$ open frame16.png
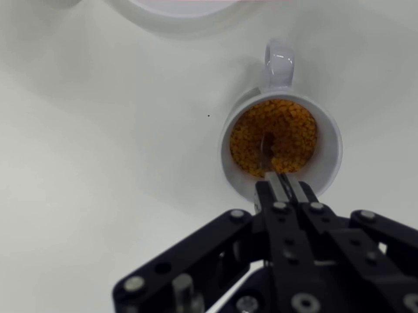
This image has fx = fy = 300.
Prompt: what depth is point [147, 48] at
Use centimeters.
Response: 29.9

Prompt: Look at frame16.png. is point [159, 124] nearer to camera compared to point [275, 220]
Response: No.

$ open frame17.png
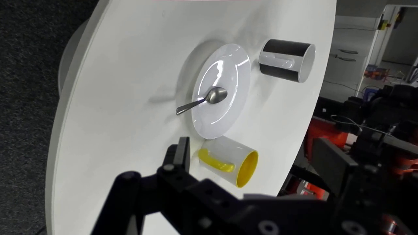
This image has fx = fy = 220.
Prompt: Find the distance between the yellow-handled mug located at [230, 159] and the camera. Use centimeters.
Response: 42.4

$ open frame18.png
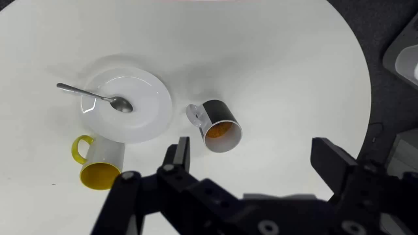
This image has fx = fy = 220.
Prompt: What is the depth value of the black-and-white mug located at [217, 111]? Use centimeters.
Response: 49.6

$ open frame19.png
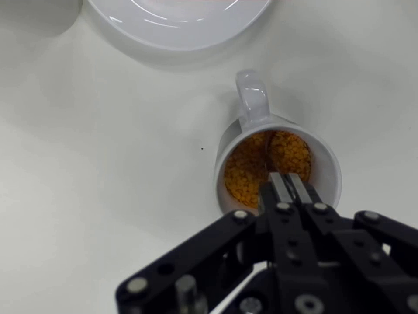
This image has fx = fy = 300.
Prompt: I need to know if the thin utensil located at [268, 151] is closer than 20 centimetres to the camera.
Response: No.

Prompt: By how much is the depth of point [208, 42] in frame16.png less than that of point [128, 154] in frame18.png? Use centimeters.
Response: 28.6

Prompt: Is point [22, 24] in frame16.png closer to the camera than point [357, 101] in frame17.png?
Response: Yes.

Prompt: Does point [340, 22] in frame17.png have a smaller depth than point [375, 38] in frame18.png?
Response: No.

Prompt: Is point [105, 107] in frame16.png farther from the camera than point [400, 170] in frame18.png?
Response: No.

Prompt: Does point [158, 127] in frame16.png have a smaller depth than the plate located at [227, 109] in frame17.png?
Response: Yes.

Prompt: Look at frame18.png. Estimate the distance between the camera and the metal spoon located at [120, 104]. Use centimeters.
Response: 48.8

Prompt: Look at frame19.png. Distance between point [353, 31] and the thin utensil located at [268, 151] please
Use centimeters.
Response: 14.3

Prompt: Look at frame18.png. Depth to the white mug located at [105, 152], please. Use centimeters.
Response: 48.3

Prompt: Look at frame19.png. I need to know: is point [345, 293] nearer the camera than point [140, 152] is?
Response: Yes.

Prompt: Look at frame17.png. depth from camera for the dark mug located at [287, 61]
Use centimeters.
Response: 47.8

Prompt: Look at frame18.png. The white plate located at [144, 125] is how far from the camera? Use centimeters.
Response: 53.7

